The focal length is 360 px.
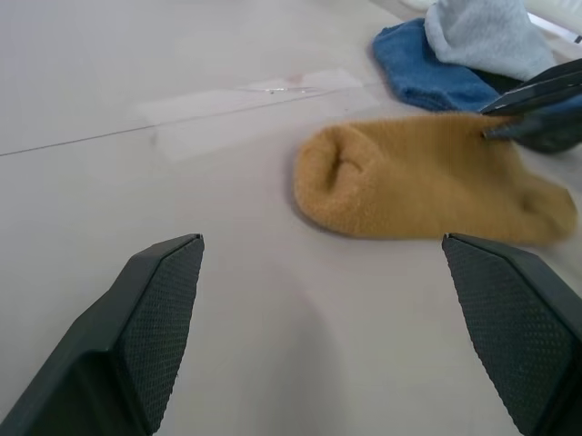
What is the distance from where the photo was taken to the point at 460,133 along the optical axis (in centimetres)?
20.7

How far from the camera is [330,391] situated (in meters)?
0.122

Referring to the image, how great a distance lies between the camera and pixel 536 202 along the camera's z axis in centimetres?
20.3

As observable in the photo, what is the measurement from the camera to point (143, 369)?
64 mm

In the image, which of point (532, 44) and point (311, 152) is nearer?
point (311, 152)

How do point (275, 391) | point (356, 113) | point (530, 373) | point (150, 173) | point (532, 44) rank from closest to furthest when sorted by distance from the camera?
point (530, 373) < point (275, 391) < point (150, 173) < point (356, 113) < point (532, 44)

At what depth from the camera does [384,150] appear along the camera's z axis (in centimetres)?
19.7

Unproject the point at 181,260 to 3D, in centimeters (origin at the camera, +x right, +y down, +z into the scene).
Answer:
(-2.6, 1.0, 8.5)

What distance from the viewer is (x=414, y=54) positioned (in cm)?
33.9

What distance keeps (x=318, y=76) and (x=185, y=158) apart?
0.158 meters

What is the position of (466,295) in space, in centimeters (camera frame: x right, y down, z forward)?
(4.3, 1.9, 8.9)

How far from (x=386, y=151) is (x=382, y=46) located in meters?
0.203

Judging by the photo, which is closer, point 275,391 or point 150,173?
point 275,391

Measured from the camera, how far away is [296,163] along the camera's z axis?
0.202 m

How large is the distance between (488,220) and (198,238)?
16.2cm

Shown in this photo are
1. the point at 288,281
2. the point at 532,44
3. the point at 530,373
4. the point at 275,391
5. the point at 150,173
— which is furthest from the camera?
the point at 532,44

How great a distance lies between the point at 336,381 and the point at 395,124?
5.61 inches

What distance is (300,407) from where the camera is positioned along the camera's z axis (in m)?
0.116

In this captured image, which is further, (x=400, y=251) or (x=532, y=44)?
(x=532, y=44)

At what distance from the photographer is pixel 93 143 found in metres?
0.188

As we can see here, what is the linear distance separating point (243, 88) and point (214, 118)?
0.048 metres

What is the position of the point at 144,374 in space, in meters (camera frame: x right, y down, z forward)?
(-0.026, 0.028, 0.064)

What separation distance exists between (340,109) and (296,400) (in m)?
0.208
